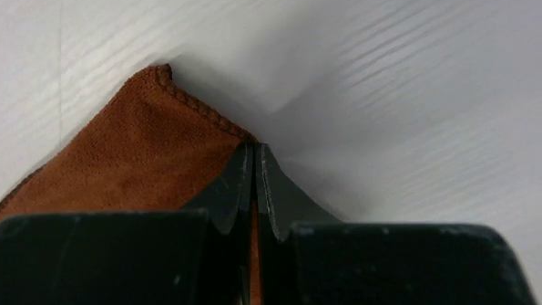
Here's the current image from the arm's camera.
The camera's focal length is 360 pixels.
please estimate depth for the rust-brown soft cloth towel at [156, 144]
Roughly 147 mm.

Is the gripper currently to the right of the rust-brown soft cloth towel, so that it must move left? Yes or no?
Yes.

